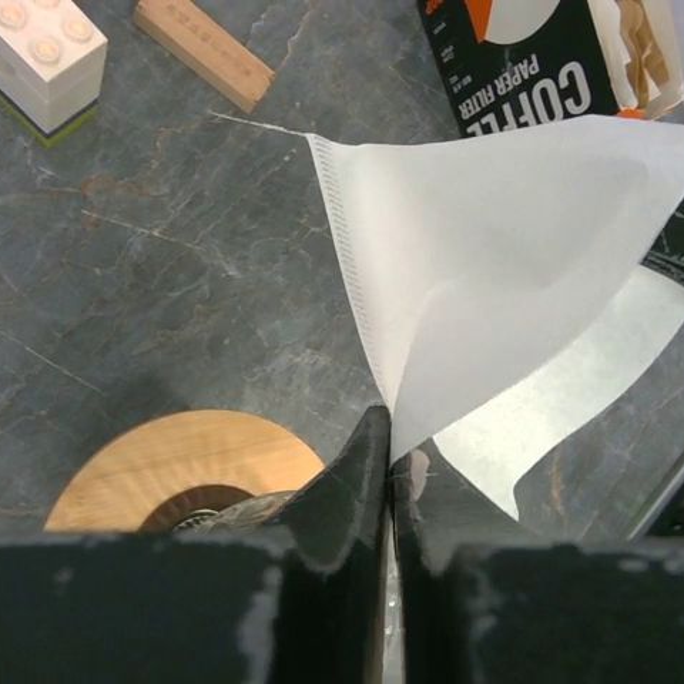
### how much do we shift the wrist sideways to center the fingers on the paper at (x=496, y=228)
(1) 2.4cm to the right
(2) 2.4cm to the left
(1)

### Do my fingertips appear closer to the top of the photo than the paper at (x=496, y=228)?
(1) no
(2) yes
(1)

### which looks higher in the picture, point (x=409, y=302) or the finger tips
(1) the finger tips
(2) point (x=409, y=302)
(2)

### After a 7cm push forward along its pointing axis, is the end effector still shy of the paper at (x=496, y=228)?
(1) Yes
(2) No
(2)

